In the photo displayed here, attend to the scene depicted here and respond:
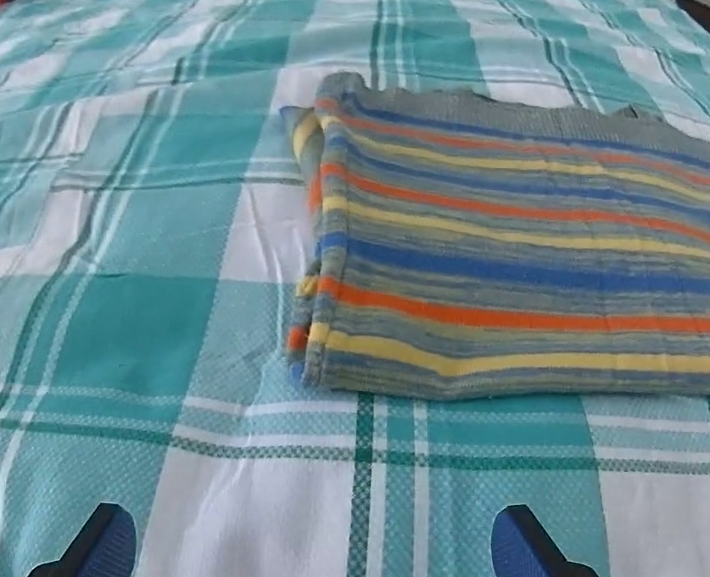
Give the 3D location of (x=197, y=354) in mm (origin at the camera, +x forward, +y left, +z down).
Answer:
(226, 71, 29)

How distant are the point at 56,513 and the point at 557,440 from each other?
205 millimetres

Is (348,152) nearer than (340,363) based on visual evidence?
No

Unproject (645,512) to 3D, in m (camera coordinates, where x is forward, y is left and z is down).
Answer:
(0.174, -0.120, 0.084)

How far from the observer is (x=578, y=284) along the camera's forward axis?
25.1 cm

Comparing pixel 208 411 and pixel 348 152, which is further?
pixel 348 152

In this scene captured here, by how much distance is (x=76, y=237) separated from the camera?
0.916ft

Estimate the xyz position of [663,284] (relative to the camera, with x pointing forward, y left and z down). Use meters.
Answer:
(0.248, -0.167, -0.008)

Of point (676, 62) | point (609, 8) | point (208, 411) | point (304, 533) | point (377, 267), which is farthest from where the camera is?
point (609, 8)

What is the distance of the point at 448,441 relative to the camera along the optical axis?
196 millimetres

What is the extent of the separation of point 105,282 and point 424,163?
20.0 centimetres

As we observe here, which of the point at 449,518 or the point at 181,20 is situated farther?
the point at 181,20

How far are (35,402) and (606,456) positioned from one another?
252 millimetres

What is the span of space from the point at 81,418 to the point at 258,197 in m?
0.16

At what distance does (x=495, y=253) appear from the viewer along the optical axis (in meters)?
0.26

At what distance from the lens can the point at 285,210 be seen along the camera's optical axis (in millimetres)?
292

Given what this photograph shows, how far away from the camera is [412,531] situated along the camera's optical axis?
0.555ft

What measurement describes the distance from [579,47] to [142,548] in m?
0.58

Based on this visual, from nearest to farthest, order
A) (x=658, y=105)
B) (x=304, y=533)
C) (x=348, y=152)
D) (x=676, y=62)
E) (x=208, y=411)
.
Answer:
1. (x=304, y=533)
2. (x=208, y=411)
3. (x=348, y=152)
4. (x=658, y=105)
5. (x=676, y=62)

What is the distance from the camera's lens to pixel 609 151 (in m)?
0.35

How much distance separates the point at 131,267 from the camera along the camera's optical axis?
261mm

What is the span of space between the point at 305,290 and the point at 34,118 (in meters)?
0.30

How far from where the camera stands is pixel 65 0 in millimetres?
798
